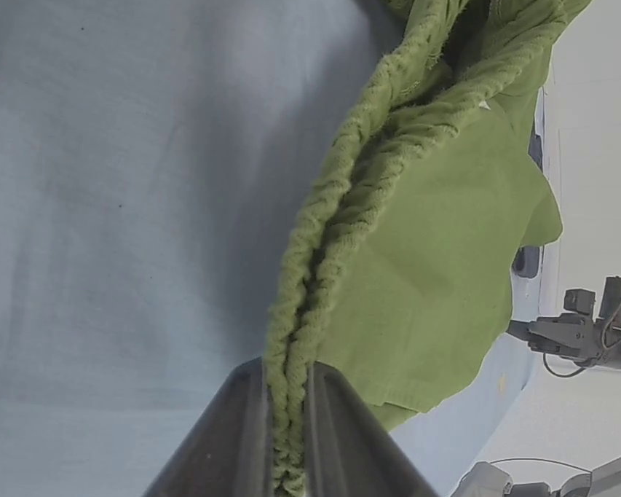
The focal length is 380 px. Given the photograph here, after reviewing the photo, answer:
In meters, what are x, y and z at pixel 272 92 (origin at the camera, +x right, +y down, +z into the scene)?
(-0.014, -0.057, 0.130)

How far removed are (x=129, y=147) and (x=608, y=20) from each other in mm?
1289

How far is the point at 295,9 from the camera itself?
5.28 inches

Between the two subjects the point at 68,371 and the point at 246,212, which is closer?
the point at 68,371

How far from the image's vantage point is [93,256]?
8.8 cm

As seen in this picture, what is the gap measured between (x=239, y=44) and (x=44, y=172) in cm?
7.7

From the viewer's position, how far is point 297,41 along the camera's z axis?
137 mm

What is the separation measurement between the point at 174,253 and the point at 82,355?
3.8 centimetres

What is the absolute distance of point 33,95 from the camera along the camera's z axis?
0.070 meters

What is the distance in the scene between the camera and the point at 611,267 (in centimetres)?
80.0

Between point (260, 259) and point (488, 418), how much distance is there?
1.834 ft

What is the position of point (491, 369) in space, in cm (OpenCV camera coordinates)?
(24.2, 17.0, 48.8)

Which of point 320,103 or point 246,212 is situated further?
point 320,103

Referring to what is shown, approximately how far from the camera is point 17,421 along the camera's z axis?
2.98 inches

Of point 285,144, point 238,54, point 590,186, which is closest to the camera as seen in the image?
point 238,54

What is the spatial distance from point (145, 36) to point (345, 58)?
0.103 meters

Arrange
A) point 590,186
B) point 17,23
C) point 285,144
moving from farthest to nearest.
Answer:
point 590,186 > point 285,144 > point 17,23

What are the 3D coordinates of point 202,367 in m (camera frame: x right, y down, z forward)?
(-0.034, 0.039, 0.119)

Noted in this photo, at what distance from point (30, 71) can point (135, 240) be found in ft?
0.168

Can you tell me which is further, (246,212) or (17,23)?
(246,212)

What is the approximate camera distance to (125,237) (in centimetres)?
9.5

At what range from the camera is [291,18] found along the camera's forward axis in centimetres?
13.3

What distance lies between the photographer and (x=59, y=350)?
0.084 m
